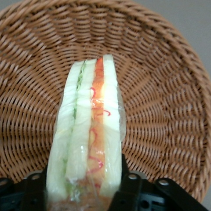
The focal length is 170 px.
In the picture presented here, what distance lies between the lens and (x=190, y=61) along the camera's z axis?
0.623ft

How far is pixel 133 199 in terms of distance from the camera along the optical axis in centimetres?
8.6

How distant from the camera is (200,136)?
198 mm

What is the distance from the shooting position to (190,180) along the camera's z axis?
0.641 feet

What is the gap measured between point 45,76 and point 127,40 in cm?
10.8

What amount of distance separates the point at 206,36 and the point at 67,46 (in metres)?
0.21

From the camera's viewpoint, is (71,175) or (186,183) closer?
(71,175)

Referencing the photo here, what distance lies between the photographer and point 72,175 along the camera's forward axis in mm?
110

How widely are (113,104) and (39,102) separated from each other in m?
0.11

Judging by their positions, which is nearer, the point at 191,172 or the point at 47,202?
the point at 47,202

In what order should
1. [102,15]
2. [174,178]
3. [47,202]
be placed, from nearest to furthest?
[47,202] < [102,15] < [174,178]

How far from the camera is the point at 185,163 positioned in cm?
20.5

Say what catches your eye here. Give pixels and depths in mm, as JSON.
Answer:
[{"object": "wrapped sandwich", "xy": [88, 132], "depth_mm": 126}]

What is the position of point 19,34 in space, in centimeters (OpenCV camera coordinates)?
(-9.1, -7.5, 17.9)

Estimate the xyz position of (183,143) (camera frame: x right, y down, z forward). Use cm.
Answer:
(9.6, 4.7, 21.2)

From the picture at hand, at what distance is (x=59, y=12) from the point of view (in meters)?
0.18

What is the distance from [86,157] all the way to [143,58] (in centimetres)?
15.0

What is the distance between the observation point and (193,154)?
7.91 inches
